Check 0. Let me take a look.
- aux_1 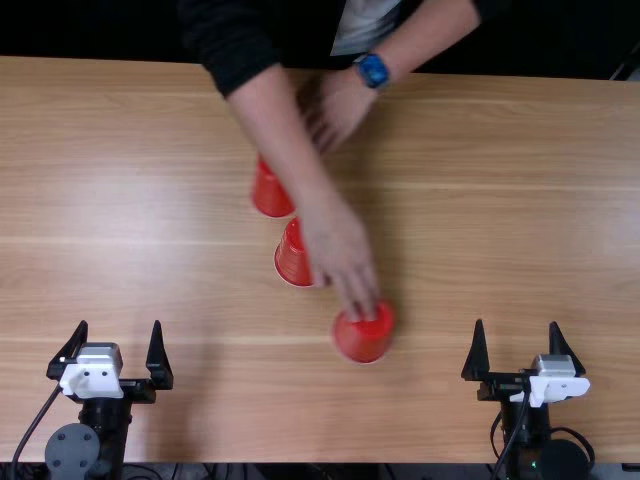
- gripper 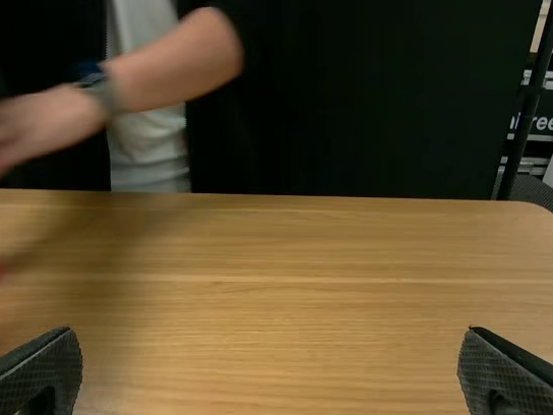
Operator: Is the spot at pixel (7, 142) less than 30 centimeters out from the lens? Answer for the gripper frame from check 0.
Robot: nope
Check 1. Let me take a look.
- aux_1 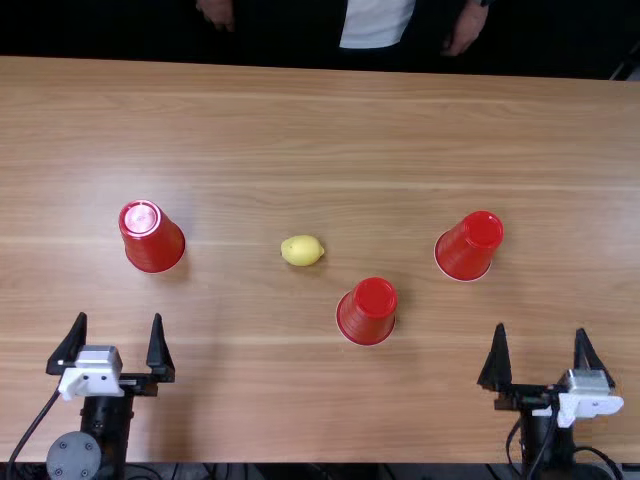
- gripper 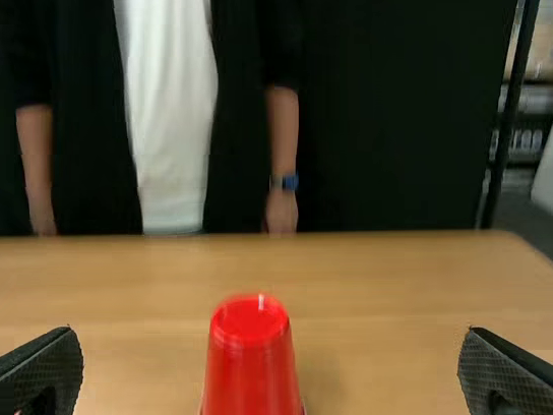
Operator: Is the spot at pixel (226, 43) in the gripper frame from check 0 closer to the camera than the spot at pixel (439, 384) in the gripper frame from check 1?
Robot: nope
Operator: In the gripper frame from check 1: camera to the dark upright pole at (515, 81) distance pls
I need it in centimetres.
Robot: 97.5 centimeters
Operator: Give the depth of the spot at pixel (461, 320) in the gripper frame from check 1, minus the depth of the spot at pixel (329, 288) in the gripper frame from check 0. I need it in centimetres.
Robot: 6.5 centimeters
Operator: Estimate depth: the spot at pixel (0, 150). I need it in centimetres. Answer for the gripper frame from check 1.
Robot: 73.0 centimeters
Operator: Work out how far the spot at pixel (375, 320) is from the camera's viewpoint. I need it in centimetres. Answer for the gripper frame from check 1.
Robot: 48.9 centimeters
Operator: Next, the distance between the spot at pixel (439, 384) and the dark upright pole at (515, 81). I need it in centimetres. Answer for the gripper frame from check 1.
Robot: 86.8 centimeters
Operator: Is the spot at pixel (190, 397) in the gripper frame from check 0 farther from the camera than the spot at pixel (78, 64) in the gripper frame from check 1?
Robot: nope
